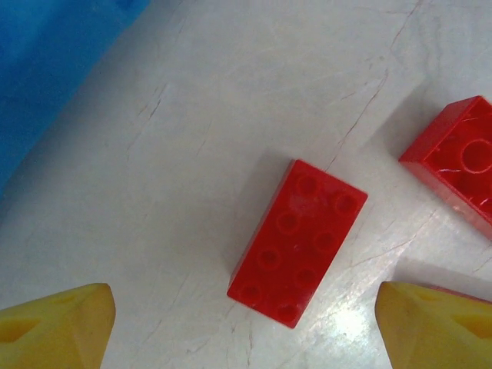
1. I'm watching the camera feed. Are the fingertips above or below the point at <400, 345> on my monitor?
above
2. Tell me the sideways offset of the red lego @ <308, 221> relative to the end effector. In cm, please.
right 2.6
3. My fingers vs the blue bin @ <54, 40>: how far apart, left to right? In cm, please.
left 5.7
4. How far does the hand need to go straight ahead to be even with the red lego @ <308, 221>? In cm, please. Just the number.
3.3
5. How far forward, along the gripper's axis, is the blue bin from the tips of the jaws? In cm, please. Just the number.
3.2
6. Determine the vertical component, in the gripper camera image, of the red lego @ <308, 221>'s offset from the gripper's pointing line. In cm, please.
up 0.7
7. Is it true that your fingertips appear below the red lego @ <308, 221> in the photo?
yes
